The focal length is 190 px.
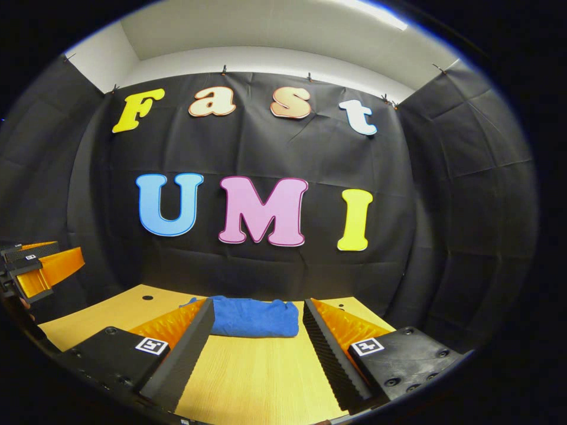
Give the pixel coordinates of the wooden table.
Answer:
(261, 378)

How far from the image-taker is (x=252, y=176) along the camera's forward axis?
72.9 centimetres

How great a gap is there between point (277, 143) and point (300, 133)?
4.71 inches

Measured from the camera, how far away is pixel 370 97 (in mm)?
825

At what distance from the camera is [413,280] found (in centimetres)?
77.3

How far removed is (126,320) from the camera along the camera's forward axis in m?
0.366

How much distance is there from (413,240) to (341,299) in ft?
1.695

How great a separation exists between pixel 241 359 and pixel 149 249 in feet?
2.167

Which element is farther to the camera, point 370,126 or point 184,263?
point 370,126

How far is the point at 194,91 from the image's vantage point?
0.672 metres

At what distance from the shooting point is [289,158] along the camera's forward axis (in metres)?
0.749

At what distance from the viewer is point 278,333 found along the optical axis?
19.16 inches

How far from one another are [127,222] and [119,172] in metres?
0.281

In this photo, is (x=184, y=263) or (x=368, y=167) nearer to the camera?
(x=184, y=263)

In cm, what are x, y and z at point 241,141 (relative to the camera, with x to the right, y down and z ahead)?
(-16.6, -33.2, 71.8)

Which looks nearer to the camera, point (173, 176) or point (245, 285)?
point (173, 176)

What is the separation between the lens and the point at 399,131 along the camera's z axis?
2.766 feet

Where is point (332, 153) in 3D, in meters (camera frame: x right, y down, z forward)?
(0.222, -0.290, 0.776)
